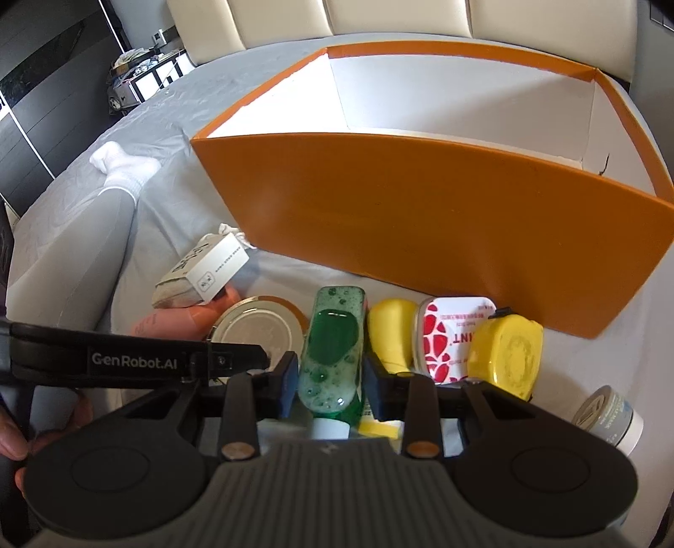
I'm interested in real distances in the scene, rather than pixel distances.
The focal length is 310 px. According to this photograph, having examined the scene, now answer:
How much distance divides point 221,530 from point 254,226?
0.767ft

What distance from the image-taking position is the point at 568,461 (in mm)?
42

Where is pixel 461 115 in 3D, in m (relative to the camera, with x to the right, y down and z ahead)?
(0.139, -0.183, 0.285)

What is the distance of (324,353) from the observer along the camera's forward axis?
0.16 metres

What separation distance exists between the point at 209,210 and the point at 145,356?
0.26 metres

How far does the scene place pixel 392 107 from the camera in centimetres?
31.7

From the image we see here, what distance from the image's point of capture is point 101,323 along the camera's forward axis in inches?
10.97

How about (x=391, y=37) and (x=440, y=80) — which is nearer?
(x=440, y=80)

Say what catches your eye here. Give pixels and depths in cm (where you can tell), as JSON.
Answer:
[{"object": "round metal-lidded jar", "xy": [257, 329], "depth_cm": 20.0}, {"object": "yellow bottle", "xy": [390, 333], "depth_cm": 17.4}, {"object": "yellow tape measure", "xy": [506, 354], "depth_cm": 14.4}, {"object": "small white jar", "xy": [611, 417]}, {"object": "green bottle", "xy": [335, 354], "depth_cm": 16.1}, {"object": "orange box", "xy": [421, 202], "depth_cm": 14.7}]

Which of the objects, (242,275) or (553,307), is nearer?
(553,307)

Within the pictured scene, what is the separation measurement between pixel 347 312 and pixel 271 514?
0.461 ft

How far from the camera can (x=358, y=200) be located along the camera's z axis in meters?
0.17

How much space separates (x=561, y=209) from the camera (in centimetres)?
10.5

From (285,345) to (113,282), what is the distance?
265 millimetres

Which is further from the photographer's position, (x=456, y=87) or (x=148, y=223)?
(x=148, y=223)

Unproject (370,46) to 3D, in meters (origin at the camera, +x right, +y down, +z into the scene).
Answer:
(0.039, -0.251, 0.261)

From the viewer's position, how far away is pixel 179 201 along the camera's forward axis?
37.2cm

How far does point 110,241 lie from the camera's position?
320mm
